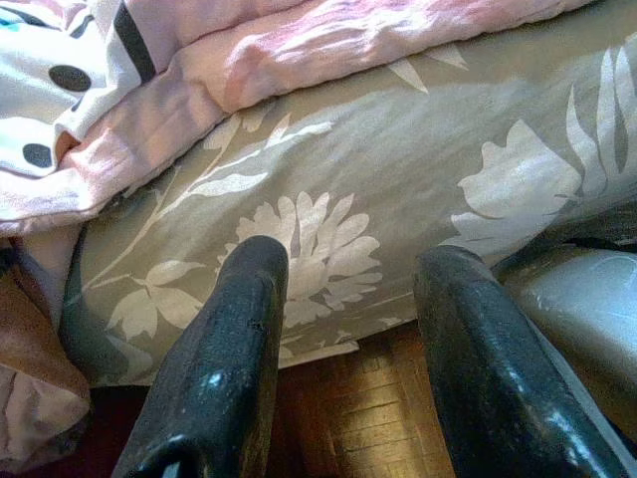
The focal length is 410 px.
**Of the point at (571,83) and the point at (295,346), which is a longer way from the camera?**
point at (295,346)

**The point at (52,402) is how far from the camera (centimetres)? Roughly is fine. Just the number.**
26

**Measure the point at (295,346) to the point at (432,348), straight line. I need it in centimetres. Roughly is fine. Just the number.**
26

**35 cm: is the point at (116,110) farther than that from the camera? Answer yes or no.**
No.

